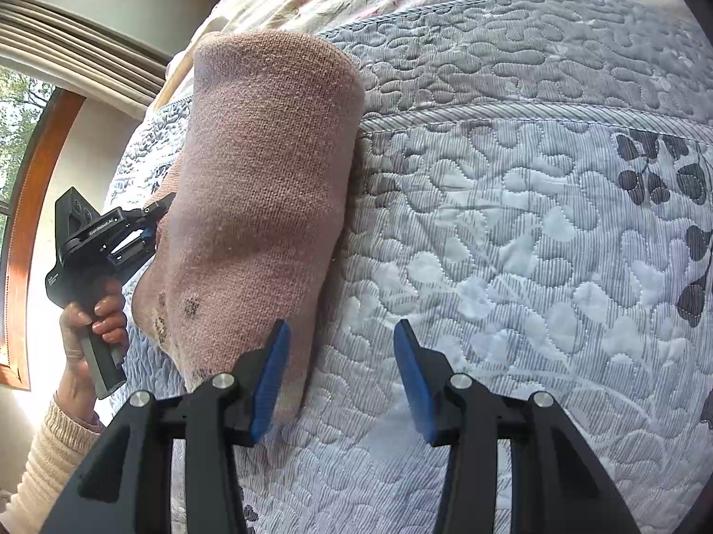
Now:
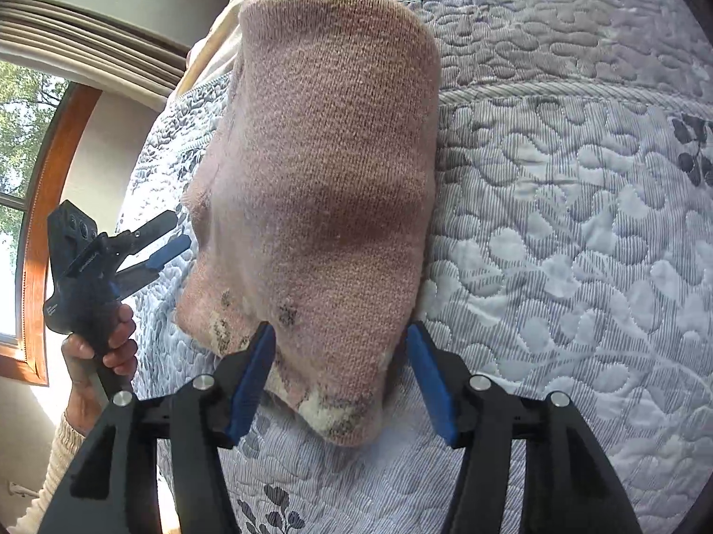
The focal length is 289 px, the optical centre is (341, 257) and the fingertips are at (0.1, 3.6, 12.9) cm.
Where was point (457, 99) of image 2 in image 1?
[395, 125]
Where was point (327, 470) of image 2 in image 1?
[271, 466]
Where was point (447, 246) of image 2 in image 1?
[371, 267]
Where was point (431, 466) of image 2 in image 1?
[357, 465]
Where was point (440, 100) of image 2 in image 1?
[378, 126]
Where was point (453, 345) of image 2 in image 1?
[372, 358]
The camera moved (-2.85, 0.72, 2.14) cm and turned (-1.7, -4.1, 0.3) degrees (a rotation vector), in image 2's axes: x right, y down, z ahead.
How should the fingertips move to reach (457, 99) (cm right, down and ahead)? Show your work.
Same point in image 1: (395, 125)
Lens distortion: too large to triangulate
Depth ≈ 16.7 cm
Right of the camera ≈ 8.1 cm
Down from the camera ≈ -11.0 cm
From the fingertips = (right, down, depth) - fingertips = (8.1, -11.0, 16.7) - (0.1, 3.6, 12.9) = (8.0, -14.6, 3.8) cm
Would the fingertips close on that exact spot? no
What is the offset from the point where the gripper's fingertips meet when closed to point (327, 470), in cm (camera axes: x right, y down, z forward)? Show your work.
Same point in image 1: (271, 466)
Lens distortion: too large to triangulate
Depth ≈ 15.4 cm
Right of the camera ≈ -0.9 cm
Down from the camera ≈ 14.2 cm
From the fingertips = (right, down, depth) - fingertips = (-0.9, 14.2, 15.4) - (0.1, 3.6, 12.9) = (-1.0, 10.6, 2.5) cm
Would the fingertips close on that exact spot? no
